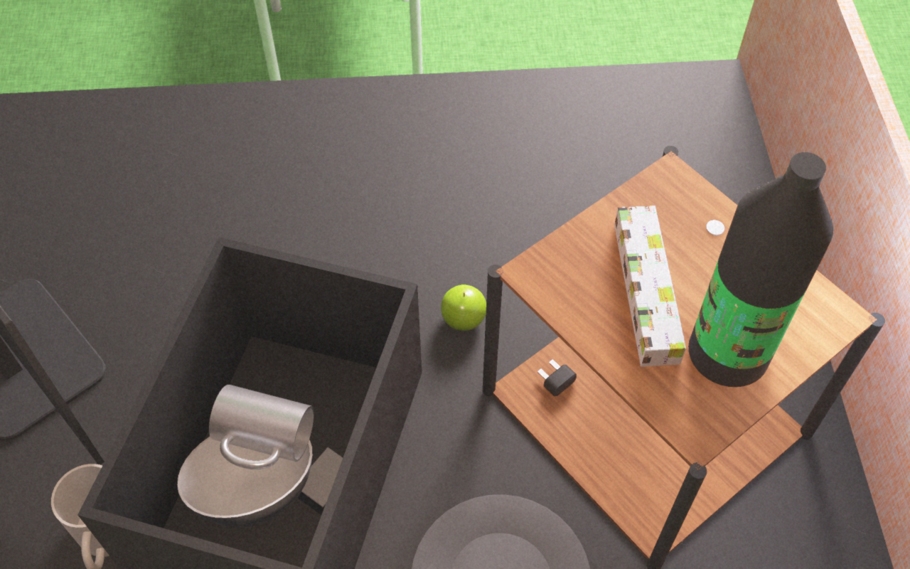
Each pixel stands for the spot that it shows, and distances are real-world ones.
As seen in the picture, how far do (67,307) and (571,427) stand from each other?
74.0cm

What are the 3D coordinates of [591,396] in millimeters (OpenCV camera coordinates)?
(186, 152, 1437)

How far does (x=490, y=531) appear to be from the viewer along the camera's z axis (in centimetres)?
133.2

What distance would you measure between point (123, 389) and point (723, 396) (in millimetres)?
811

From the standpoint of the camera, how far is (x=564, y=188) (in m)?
1.65

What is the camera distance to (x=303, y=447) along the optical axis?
130.3 centimetres

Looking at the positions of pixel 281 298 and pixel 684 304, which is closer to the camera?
pixel 684 304

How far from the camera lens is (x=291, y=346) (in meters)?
1.49

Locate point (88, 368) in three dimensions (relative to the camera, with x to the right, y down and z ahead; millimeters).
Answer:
(-506, 116, 1457)

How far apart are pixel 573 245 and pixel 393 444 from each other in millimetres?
364

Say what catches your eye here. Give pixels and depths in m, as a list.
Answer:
- bottle (762, 274): 0.959 m
- charger (558, 378): 1.426 m

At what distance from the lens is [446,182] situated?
5.429ft

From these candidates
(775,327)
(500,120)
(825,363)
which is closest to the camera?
(775,327)

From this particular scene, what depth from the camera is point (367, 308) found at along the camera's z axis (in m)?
1.34

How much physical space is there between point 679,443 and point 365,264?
0.63 meters

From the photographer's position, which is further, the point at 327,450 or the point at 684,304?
the point at 327,450

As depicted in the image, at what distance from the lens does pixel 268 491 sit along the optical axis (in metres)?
1.33

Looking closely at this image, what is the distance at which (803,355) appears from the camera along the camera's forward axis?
1.15 m
